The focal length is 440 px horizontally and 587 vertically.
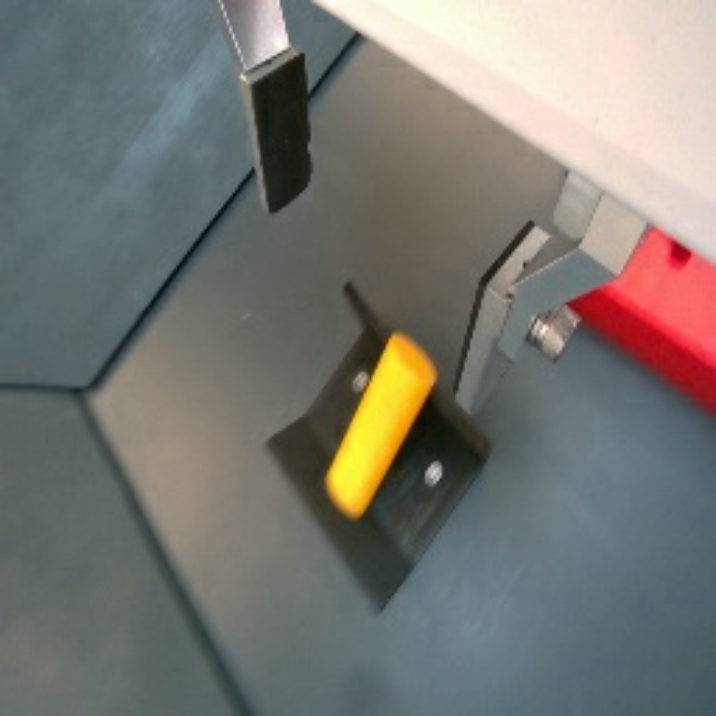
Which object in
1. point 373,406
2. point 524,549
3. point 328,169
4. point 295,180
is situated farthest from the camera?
point 328,169

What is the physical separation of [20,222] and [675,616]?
1.750 ft

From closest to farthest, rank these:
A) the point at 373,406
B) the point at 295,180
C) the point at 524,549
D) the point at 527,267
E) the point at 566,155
the point at 566,155 → the point at 527,267 → the point at 295,180 → the point at 373,406 → the point at 524,549

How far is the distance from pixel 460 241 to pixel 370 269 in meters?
0.075

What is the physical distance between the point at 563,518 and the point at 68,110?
1.477 feet

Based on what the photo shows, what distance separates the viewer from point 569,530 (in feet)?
0.965

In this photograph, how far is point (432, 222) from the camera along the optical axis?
0.362 meters

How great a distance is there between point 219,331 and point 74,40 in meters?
0.208

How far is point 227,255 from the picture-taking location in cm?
40.3

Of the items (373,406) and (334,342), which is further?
(334,342)

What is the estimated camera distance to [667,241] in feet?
0.876

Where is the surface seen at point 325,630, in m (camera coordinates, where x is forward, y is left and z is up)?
(0.320, 0.018, -0.151)

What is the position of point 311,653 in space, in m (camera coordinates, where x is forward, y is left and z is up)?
(0.319, 0.028, -0.163)

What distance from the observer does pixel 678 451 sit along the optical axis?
11.31 inches

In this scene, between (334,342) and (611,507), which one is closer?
(611,507)

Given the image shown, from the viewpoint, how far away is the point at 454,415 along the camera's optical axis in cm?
32.4

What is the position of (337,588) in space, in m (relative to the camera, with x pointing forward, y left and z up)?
(0.324, 0.010, -0.129)

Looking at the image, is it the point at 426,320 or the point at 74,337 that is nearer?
the point at 426,320

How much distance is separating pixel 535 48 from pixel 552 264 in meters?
0.041

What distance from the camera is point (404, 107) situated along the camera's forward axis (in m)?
0.389

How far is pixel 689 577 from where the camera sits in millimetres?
273

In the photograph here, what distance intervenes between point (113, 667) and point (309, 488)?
0.168 metres

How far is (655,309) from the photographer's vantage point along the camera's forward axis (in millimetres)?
262
